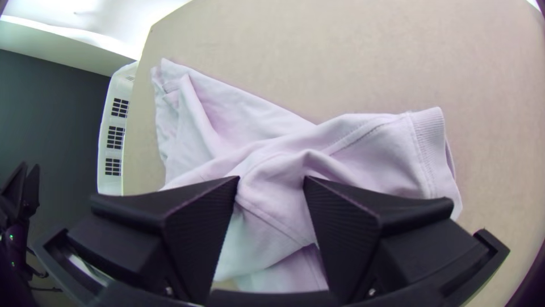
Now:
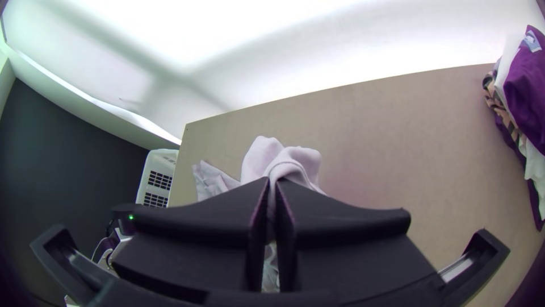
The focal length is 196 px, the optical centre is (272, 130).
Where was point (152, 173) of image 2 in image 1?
[117, 101]
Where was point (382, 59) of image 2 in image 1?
out of view
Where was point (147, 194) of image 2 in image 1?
[111, 128]
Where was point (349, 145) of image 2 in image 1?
[421, 21]
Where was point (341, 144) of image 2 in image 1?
[408, 17]
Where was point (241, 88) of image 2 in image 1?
out of view
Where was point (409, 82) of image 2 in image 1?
out of view
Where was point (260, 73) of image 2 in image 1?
out of view
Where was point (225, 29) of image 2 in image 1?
out of view
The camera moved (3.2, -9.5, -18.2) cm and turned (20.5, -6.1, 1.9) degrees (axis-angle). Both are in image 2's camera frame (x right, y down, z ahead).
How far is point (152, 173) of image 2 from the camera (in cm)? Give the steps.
In image 1: (117, 101)
Lens distortion: too large to triangulate
Depth ≈ 90.1 cm
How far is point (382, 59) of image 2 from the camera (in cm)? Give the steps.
In image 1: out of view, so can't triangulate
Depth ≈ 38.6 cm
